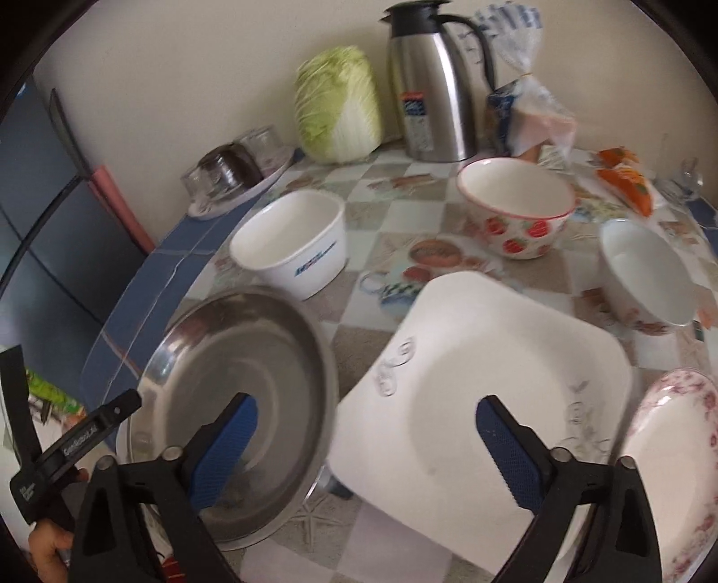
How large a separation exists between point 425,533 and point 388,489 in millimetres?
36

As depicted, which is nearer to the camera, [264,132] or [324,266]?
[324,266]

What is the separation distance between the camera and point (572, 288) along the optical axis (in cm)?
19.5

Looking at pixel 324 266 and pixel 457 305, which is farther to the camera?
pixel 324 266

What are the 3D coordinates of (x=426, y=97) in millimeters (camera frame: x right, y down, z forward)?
(88, -309, 292)

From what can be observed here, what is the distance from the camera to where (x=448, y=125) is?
1.056 feet

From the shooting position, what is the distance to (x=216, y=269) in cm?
34.3

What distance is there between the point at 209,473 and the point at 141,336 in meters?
0.383

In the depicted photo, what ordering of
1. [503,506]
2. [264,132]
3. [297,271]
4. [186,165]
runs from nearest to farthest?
[503,506] < [297,271] < [264,132] < [186,165]

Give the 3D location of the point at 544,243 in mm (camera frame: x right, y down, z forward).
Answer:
(155, -62, 195)

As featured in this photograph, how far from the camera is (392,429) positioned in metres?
0.165

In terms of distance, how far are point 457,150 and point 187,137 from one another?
2.593 feet

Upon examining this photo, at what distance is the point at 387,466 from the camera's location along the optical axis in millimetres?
148

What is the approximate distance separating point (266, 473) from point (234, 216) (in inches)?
16.62

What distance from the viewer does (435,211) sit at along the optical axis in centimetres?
29.7

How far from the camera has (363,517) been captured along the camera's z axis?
0.143 m

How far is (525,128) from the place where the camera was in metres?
0.256
